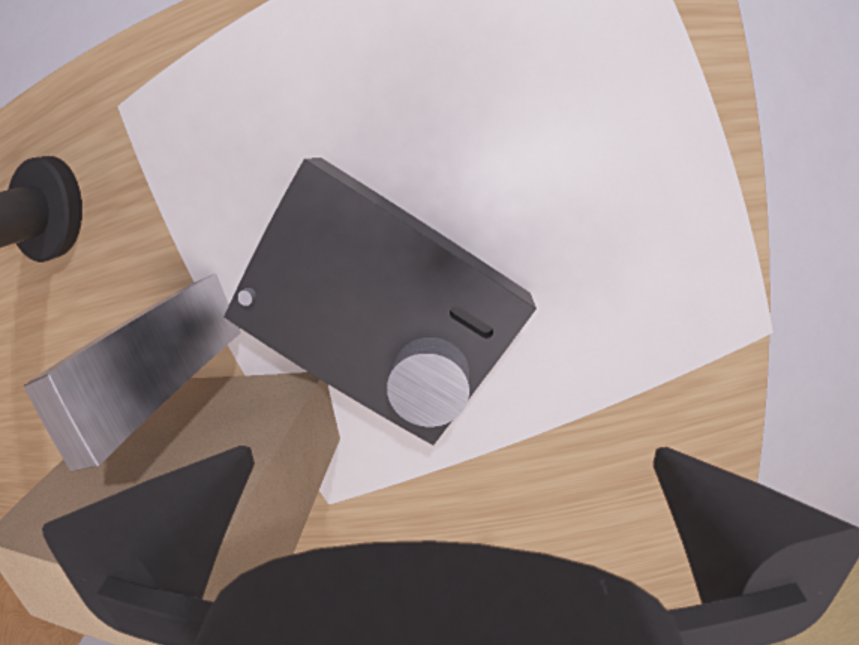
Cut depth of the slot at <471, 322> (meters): 0.011 meters
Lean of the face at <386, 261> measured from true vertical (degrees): 90 degrees
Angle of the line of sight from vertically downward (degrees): 20 degrees
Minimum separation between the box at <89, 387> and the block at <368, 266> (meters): 0.013 meters
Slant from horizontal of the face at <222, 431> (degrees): 90 degrees
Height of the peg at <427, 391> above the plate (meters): 0.027 meters
